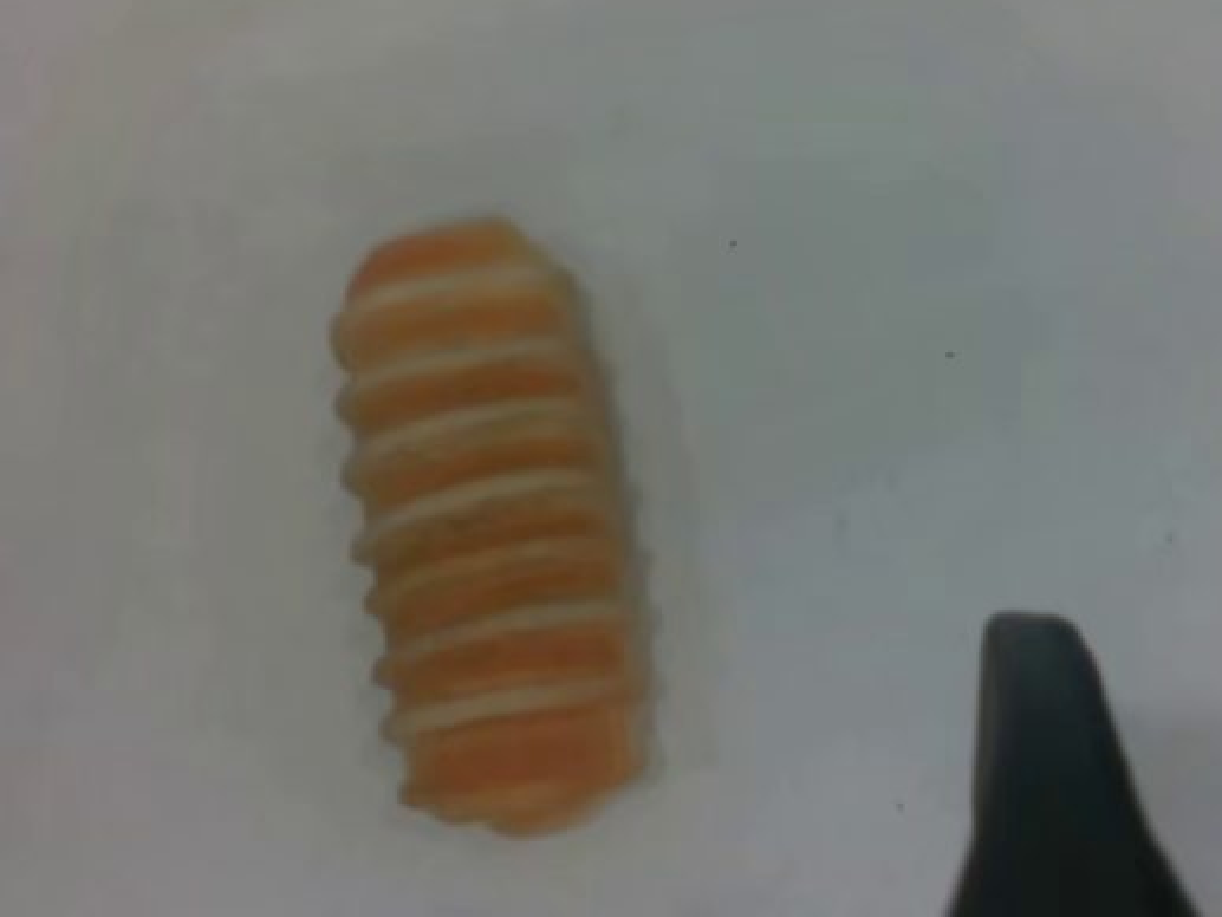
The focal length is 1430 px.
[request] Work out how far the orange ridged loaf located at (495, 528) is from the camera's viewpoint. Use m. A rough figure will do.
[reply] 0.32 m
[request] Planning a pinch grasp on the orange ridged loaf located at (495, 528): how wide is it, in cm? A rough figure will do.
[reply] 6 cm
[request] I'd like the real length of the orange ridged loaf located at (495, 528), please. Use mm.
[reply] 148 mm
